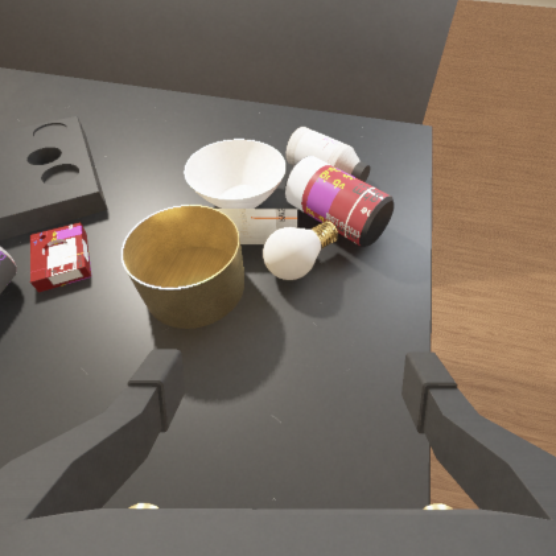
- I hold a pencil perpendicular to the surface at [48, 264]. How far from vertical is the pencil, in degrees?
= 0
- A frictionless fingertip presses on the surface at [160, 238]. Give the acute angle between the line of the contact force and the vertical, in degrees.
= 89
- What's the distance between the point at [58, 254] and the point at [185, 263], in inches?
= 5.5
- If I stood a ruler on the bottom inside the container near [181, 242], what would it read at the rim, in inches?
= 2.4
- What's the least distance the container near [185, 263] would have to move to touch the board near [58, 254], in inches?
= 2.5
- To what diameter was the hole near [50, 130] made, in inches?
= 1.8
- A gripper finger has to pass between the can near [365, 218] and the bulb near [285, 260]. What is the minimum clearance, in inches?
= 0.3
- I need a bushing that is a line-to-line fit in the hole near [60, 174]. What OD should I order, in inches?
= 1.8
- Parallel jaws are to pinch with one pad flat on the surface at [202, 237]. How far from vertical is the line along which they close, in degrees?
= 88
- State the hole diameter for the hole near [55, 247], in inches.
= 1.0
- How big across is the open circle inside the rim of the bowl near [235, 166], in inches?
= 4.7
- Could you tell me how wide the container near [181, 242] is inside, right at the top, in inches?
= 4.2
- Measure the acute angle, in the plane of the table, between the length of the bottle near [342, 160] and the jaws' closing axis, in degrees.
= 37
